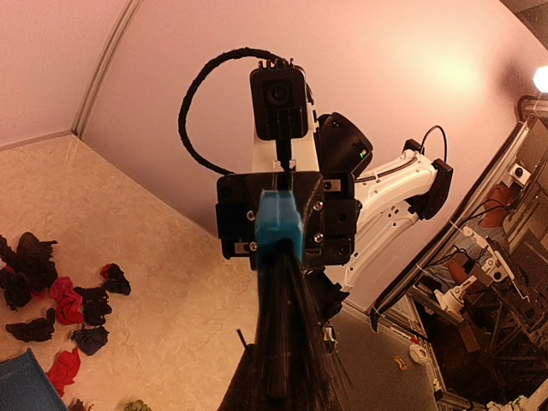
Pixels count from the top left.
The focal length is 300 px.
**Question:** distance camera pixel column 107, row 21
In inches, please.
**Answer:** 23.3 inches

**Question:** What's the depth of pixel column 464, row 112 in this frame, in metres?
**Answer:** 0.607 metres

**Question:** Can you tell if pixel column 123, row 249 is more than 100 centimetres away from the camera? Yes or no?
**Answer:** No

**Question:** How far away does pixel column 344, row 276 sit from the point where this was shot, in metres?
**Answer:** 0.508 metres

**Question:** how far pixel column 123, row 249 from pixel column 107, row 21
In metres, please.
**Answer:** 0.576 metres

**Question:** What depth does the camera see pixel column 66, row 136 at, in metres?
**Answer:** 0.670 metres

